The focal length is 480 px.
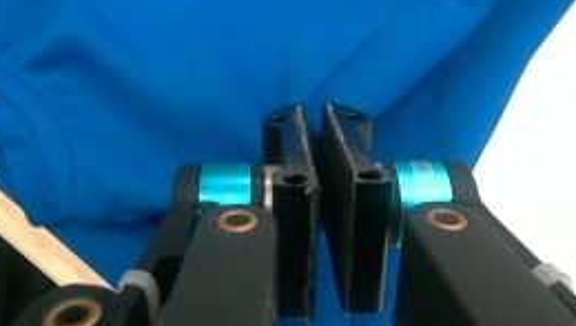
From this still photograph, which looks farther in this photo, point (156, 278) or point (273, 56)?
point (273, 56)

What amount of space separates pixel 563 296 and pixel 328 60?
106mm

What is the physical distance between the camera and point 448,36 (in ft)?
0.521

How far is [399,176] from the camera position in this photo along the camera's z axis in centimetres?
8.7

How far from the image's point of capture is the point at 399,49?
154 mm

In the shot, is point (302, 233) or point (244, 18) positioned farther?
point (244, 18)

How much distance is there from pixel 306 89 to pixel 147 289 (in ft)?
0.327

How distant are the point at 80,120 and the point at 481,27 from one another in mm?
142

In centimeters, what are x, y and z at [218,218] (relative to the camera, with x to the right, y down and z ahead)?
(-1.0, 0.8, 7.1)

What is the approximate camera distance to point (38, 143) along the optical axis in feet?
0.482

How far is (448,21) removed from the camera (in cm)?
15.9

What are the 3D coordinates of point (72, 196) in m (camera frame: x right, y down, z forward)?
(-0.064, 0.010, 0.139)

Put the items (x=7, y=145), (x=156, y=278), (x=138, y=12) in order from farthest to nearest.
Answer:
(x=138, y=12) > (x=7, y=145) > (x=156, y=278)

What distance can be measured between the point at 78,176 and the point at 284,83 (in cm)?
7.0

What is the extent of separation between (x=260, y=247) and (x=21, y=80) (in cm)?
13.3

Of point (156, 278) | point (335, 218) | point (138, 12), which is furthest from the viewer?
point (138, 12)

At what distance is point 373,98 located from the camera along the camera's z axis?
148 mm

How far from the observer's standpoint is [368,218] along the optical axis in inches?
3.29

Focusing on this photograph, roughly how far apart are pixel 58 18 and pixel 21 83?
0.026m

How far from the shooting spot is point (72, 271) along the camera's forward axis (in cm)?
15.1

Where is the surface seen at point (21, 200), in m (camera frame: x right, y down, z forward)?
(-0.078, 0.011, 0.137)

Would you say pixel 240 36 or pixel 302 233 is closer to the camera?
pixel 302 233

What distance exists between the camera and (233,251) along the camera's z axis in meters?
0.064
